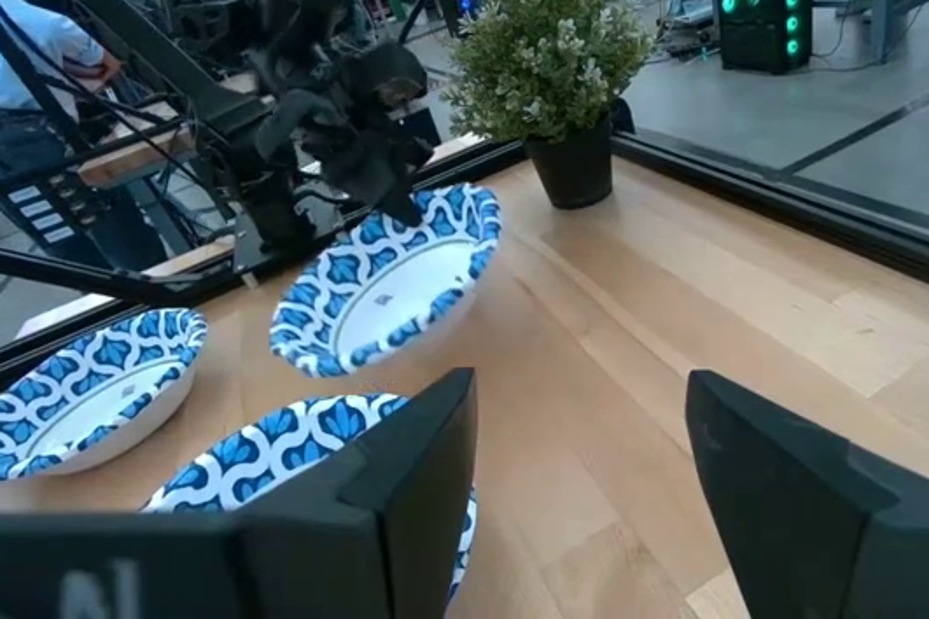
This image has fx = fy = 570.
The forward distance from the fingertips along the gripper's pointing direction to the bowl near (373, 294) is 34.9 centimeters.
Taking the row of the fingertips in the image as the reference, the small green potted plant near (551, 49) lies above it.
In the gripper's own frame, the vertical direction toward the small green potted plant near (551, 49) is up.
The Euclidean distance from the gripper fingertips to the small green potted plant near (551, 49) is 39.8 centimeters.
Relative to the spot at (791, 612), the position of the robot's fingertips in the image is higher.
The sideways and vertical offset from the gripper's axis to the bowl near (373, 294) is 14.8 centimeters left and 10.2 centimeters down.
